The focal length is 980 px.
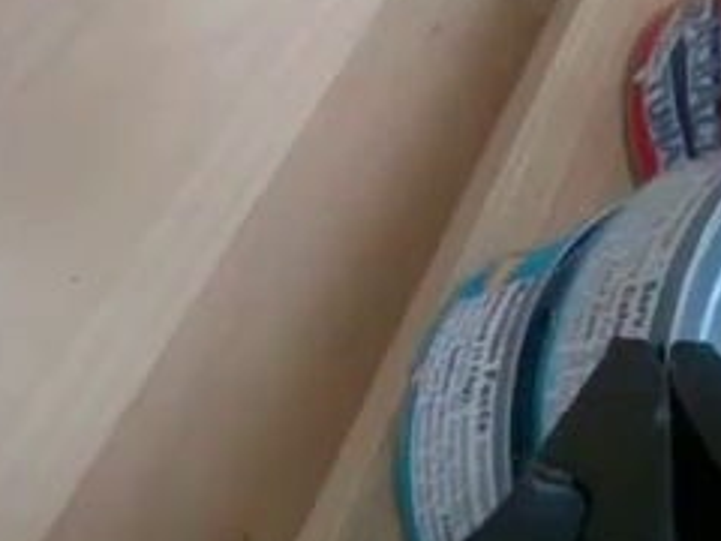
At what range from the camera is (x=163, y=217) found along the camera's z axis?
196 mm

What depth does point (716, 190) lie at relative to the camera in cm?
11.1

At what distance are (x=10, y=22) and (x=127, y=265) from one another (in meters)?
0.049

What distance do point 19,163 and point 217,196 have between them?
0.036 meters

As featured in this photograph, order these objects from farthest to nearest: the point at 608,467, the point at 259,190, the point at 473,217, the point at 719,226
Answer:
the point at 259,190
the point at 473,217
the point at 719,226
the point at 608,467

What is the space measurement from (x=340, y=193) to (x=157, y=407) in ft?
0.192

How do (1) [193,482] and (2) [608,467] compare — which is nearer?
(2) [608,467]

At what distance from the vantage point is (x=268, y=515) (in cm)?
19.3

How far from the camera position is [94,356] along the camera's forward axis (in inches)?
7.30

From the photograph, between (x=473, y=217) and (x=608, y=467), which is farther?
(x=473, y=217)

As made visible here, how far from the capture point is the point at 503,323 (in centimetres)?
13.8

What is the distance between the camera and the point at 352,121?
0.725 feet

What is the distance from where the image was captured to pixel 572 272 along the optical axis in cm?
12.9

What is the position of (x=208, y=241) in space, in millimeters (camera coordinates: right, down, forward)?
(-28, -6, 199)

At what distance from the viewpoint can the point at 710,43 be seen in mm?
179

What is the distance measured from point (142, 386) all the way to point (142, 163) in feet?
0.138

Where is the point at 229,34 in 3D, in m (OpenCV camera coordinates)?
(-0.026, -0.049, 0.211)

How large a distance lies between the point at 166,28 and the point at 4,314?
6.4 cm

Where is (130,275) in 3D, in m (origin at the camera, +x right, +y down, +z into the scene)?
(-0.041, 0.001, 0.192)

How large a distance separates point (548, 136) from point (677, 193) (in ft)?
0.237

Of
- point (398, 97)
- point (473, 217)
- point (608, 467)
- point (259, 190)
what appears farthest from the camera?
point (398, 97)

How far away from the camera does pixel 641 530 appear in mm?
66

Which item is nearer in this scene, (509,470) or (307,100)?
(509,470)
